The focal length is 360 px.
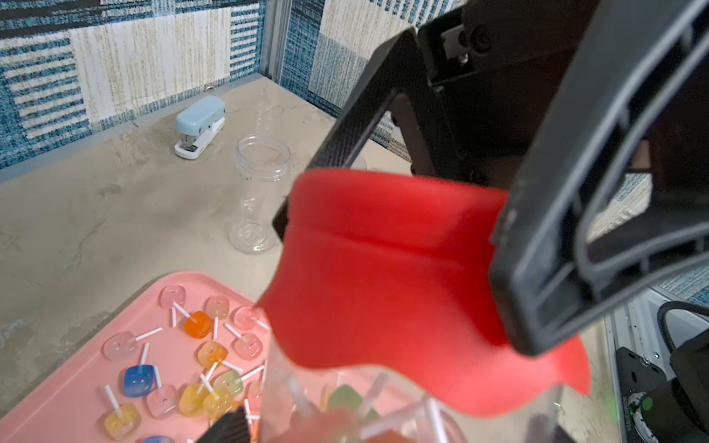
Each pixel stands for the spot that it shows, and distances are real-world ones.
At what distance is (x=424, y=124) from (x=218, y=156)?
0.449m

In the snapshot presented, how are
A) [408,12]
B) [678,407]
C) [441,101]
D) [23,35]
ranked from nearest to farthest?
[441,101] < [678,407] < [23,35] < [408,12]

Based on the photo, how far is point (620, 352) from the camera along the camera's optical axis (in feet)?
1.503

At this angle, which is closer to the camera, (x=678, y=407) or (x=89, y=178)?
(x=678, y=407)

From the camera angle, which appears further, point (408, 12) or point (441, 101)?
point (408, 12)

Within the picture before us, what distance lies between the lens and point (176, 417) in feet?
0.965

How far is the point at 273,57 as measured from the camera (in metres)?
0.744

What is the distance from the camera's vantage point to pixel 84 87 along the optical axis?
1.578 feet

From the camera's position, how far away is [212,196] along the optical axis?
1.539 ft

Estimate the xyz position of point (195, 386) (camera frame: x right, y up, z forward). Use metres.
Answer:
(-0.129, -0.128, 0.311)

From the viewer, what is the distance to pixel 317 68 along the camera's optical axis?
74.0 cm

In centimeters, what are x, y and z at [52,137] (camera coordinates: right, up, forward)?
(-36.1, 9.5, 47.7)

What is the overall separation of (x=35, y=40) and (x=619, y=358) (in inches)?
30.45

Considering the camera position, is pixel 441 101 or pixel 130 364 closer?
pixel 441 101

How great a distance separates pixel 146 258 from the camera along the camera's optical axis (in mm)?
389

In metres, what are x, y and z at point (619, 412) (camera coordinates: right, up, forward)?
(0.318, -0.214, 0.400)

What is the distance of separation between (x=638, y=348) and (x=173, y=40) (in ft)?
2.583

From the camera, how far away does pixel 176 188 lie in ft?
1.514

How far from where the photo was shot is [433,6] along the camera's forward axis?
585 millimetres

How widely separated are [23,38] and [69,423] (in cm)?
36.0

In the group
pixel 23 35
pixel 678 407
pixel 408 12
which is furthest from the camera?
pixel 408 12

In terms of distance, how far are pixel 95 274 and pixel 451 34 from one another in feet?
1.246

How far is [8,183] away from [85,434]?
0.273m
